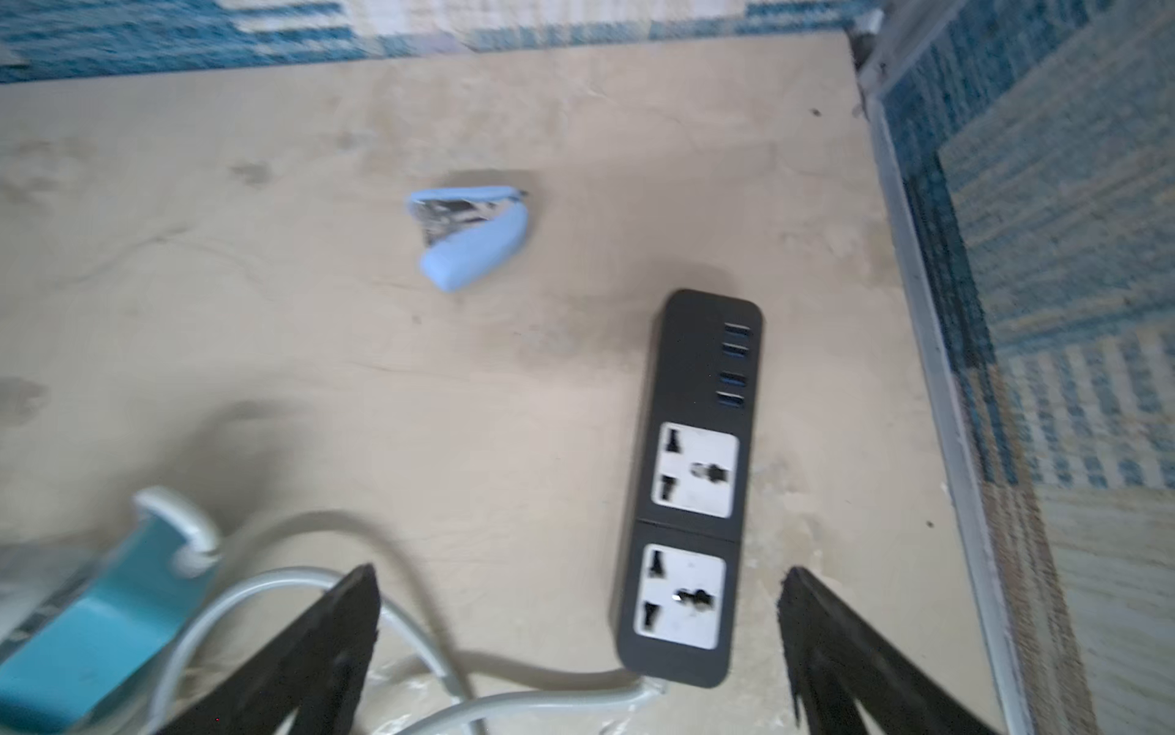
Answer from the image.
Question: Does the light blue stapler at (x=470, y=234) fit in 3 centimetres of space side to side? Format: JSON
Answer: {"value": false}

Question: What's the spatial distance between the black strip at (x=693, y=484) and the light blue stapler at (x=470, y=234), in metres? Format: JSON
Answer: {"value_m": 0.158}

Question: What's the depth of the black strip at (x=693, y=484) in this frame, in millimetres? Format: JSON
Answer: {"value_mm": 188}

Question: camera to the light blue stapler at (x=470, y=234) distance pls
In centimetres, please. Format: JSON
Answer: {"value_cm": 21.1}

